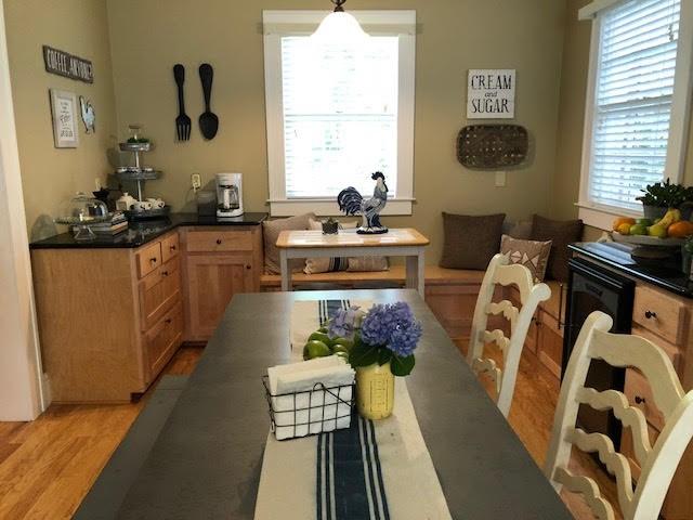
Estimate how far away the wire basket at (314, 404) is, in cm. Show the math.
Edge pixels: (268, 408), (353, 409)
Real span ≈ 17.3 cm
Apparent span = sqrt((353 - 268)^2 + (409 - 408)^2) = 85 px
Focal length ≈ 570 px
Depth = focal length * real span / apparent span = 570 * 17.3 / 85 = 116.0 cm
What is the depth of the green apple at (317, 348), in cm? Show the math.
Edge pixels: (303, 351), (331, 351)
Real span ≈ 6.5 cm
Apparent span = 331 - 303 = 28 px
Depth = focal length * real span / apparent span = 570 * 6.5 / 28 = 132.3 cm
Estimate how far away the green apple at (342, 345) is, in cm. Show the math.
Edge pixels: (328, 345), (352, 345)
Real span ≈ 5.5 cm
Apparent span = 352 - 328 = 24 px
Depth = focal length * real span / apparent span = 570 * 5.5 / 24 = 130.6 cm
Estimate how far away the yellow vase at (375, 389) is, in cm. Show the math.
Edge pixels: (374, 364), (374, 420)
Real span ≈ 12.2 cm
Apparent span = 420 - 364 = 56 px
Depth = focal length * real span / apparent span = 570 * 12.2 / 56 = 124.2 cm
